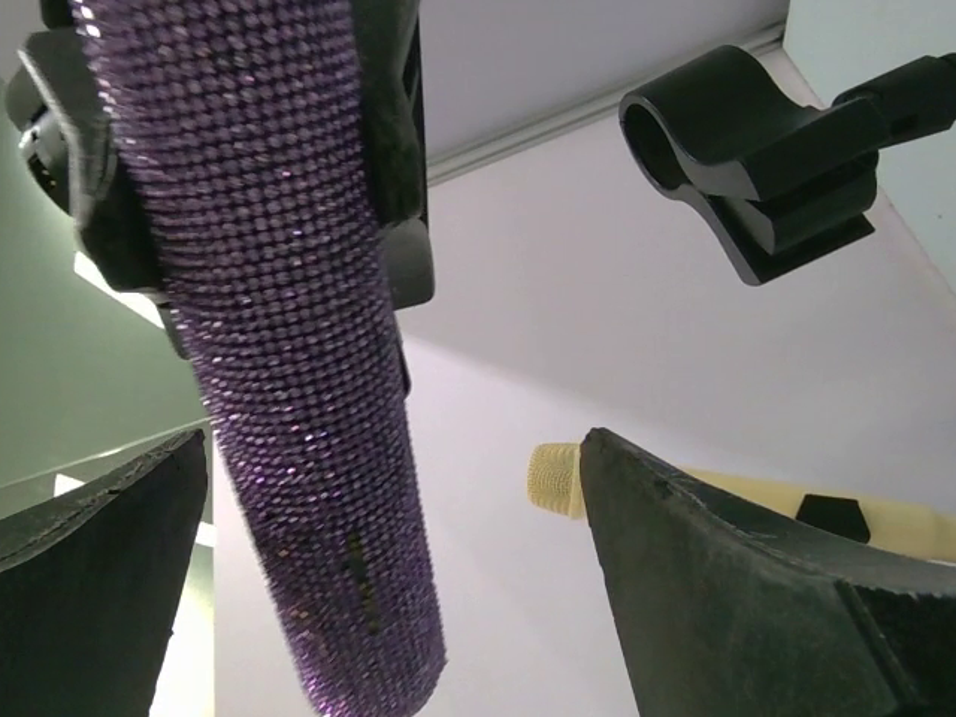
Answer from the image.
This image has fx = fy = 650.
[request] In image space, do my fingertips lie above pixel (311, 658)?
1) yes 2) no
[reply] 1) yes
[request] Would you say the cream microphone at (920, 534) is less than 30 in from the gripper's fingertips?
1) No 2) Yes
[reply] 2) Yes
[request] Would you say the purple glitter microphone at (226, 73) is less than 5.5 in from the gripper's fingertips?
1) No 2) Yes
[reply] 2) Yes
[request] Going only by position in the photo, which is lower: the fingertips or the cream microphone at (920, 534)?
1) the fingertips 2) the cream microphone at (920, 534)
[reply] 2) the cream microphone at (920, 534)
